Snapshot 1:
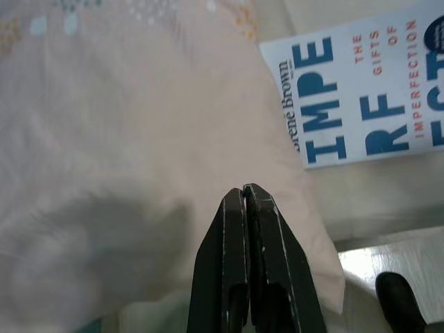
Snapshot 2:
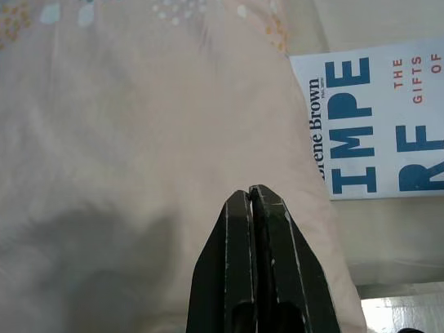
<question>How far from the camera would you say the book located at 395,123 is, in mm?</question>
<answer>313 millimeters.</answer>
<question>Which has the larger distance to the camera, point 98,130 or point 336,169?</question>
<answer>That's point 336,169.</answer>
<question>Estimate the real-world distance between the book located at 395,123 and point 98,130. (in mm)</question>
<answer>About 267 millimeters.</answer>
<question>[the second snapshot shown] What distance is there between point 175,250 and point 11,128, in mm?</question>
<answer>Around 166 millimeters, point to point.</answer>
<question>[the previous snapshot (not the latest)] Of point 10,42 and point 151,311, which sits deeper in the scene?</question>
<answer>It would be point 151,311.</answer>
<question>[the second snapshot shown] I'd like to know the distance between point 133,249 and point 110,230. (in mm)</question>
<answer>About 20 millimeters apart.</answer>
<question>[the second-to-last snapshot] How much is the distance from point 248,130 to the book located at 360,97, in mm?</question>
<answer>approx 140 millimeters</answer>
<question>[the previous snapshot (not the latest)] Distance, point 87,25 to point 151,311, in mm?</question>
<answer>Estimated: 718 millimeters.</answer>
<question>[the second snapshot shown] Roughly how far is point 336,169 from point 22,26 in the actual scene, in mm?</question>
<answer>approx 326 millimeters</answer>
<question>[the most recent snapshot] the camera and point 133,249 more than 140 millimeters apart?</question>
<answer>Yes.</answer>
